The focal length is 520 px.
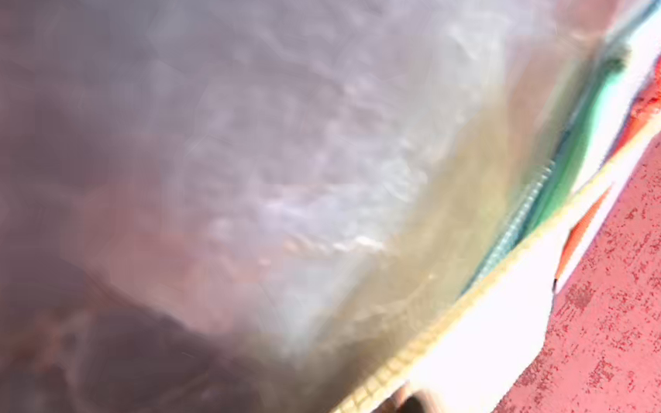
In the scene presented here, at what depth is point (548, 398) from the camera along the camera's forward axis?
0.812 metres

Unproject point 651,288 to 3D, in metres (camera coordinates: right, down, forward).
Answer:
(0.467, 0.110, 0.794)

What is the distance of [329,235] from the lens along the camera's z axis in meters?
0.073

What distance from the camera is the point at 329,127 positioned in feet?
0.191

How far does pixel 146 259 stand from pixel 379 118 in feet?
0.112

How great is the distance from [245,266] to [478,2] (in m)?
0.046

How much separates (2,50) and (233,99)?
1.9 cm

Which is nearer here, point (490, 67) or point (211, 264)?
point (211, 264)

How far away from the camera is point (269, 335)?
7.4cm

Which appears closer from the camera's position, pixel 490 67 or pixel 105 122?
pixel 105 122

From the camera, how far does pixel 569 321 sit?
0.821 meters

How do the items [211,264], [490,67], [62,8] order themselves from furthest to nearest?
[490,67]
[211,264]
[62,8]

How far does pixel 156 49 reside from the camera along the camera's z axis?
0.035 m

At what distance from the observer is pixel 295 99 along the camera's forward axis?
50 mm

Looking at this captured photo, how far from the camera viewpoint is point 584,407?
31.26 inches

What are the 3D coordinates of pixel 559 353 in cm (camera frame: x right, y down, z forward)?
(34.3, 20.5, 81.7)

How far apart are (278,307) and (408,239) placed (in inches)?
1.50

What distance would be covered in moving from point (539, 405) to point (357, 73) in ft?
2.842

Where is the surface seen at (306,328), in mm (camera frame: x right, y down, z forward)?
(-4, 18, 84)

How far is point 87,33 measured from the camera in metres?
0.030

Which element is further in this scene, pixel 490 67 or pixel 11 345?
pixel 490 67

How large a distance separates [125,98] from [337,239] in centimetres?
4.5

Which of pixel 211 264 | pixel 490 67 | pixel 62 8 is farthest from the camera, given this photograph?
pixel 490 67
